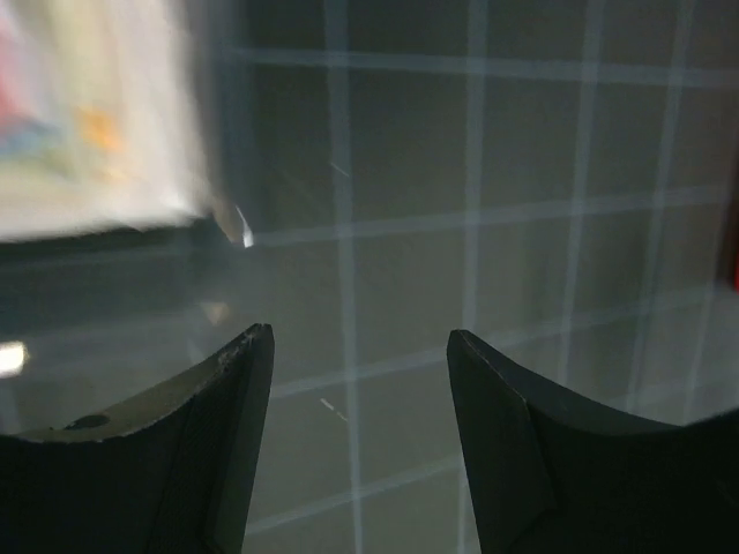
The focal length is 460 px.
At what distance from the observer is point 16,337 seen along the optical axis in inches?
9.82

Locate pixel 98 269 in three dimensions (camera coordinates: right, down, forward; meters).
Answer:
(-0.156, -0.006, 0.257)

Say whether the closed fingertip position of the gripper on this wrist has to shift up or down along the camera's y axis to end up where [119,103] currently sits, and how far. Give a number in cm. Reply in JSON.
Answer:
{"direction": "up", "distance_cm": 9.4}

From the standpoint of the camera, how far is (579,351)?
434 millimetres

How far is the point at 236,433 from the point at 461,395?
0.210ft

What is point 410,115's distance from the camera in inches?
12.17

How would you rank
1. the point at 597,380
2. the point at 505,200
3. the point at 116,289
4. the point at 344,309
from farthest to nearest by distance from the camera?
the point at 597,380
the point at 505,200
the point at 344,309
the point at 116,289

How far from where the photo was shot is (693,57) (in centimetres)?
40.0

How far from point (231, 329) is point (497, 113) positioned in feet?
0.804

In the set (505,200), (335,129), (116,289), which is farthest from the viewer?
(505,200)

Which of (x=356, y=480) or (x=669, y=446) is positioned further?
(x=356, y=480)

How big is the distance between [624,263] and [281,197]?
0.332 metres

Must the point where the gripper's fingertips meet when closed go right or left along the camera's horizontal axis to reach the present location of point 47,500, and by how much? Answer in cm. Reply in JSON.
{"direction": "left", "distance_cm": 3.2}

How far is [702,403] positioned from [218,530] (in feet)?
2.079

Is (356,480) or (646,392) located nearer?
(356,480)

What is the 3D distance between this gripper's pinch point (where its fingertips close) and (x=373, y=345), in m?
0.195

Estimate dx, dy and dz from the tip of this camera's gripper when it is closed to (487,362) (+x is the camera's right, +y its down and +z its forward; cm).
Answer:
(3.1, 0.1, -4.3)

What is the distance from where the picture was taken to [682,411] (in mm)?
532

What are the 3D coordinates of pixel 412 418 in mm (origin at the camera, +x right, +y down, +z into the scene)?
(35, 115, 374)

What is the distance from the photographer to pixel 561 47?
0.344 m

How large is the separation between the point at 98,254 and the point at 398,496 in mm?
301

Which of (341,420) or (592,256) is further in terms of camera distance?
(592,256)

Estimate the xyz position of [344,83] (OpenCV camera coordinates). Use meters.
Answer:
(-0.016, -0.124, 0.287)

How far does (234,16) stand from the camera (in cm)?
25.4

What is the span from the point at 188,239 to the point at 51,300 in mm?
81

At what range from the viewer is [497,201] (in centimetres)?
35.4

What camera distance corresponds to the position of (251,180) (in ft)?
0.913
